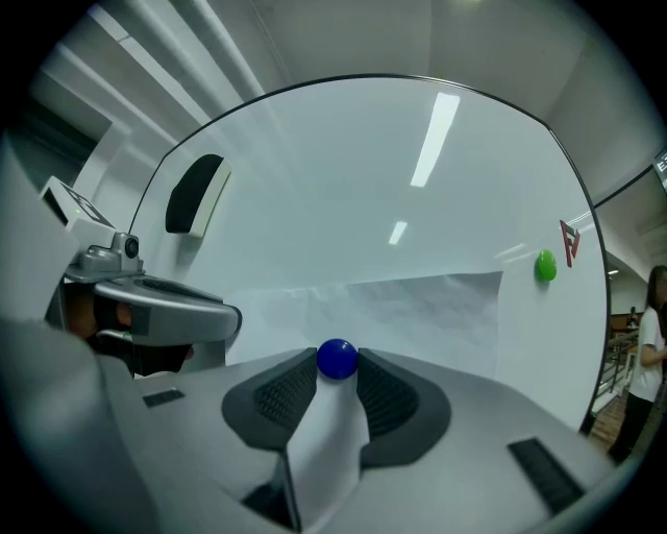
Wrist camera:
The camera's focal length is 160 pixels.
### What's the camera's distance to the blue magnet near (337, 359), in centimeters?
Estimated at 11.1 cm.

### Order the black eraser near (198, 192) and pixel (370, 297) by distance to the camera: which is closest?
That would be pixel (370, 297).

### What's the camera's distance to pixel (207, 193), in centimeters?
Looks like 14.7 cm.

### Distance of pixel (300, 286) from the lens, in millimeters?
I'd estimate 124 mm.

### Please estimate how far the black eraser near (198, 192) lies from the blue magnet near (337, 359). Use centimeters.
Just about 22.6 cm.

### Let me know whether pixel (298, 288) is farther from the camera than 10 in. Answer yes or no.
No

